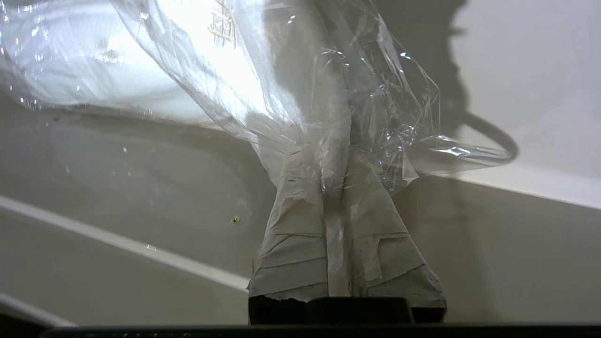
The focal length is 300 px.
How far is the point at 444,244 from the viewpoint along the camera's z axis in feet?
0.690

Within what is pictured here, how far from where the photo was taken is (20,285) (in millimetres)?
195

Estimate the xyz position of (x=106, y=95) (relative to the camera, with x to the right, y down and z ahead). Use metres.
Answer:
(-0.167, -0.064, 0.259)

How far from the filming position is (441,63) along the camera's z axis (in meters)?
0.202

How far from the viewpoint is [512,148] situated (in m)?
0.228

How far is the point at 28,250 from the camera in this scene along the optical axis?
8.32 inches

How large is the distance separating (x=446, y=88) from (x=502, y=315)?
148mm

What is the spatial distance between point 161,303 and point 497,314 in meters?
0.202

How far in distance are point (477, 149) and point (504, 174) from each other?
1.37 inches

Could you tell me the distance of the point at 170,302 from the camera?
7.25 inches

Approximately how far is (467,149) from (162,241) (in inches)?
9.31

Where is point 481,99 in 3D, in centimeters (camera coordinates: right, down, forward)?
(12.6, -4.9, 21.1)

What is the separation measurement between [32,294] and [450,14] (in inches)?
12.43

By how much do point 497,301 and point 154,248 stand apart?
0.740 feet

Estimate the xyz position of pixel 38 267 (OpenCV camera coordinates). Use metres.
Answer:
(-0.176, 0.065, 0.203)

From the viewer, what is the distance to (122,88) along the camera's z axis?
0.811 feet

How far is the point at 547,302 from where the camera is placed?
18.2 cm

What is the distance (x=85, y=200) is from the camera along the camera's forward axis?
241 mm
